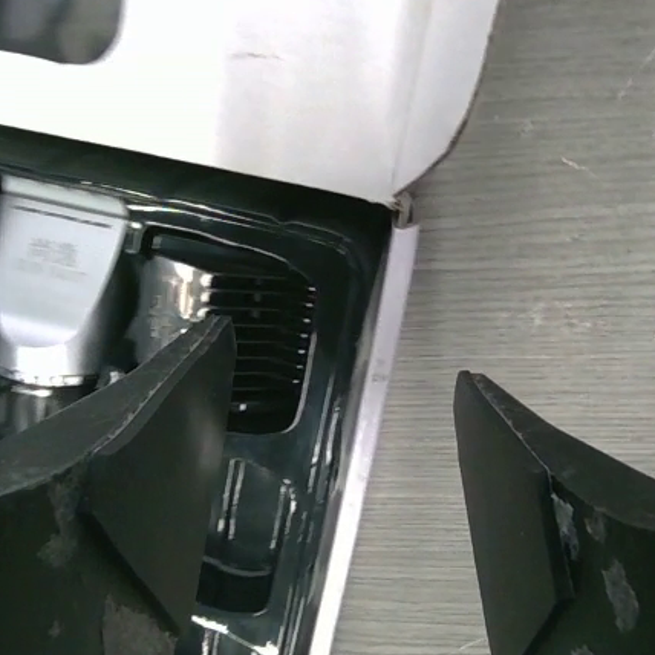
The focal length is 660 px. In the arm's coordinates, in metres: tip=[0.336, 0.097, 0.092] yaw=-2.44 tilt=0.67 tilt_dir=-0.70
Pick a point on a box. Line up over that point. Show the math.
Box: at (222, 81)
Going straight down, the gripper lands at: (350, 353)
Gap right in the picture ~ -0.030 m
Gap up in the picture ~ 0.068 m
Picture right, in the arm's axes = (cos(yaw), sin(yaw)) = (cos(-2.44), sin(-2.44)) = (-0.764, -0.645)
Picture up, in the arm's axes = (-sin(yaw), cos(yaw)) = (0.645, -0.764)
Move = gap right * picture right + gap up * picture up = -0.030 * (-0.764, -0.645) + 0.068 * (0.645, -0.764) = (0.067, -0.033) m
New position = tip + move = (0.336, 0.097) + (0.067, -0.033) = (0.403, 0.064) m
Length of the move = sqrt(0.067**2 + (-0.033)**2) = 0.075 m
Lined up already (within 0.02 m)? 0.075 >= 0.02, so no
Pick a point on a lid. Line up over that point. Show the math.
Lid: at (271, 58)
Going straight down, the gripper lands at: (350, 353)
Gap right in the picture ~ -0.018 m
Gap up in the picture ~ 0.073 m
Picture right, in the arm's axes = (cos(yaw), sin(yaw)) = (cos(-2.44), sin(-2.44)) = (-0.764, -0.645)
Picture up, in the arm's axes = (-sin(yaw), cos(yaw)) = (0.645, -0.764)
Move = gap right * picture right + gap up * picture up = -0.018 * (-0.764, -0.645) + 0.073 * (0.645, -0.764) = (0.061, -0.044) m
New position = tip + move = (0.336, 0.097) + (0.061, -0.044) = (0.397, 0.053) m
Length of the move = sqrt(0.061**2 + (-0.044)**2) = 0.075 m
Lined up already (within 0.02 m)? 0.075 >= 0.02, so no
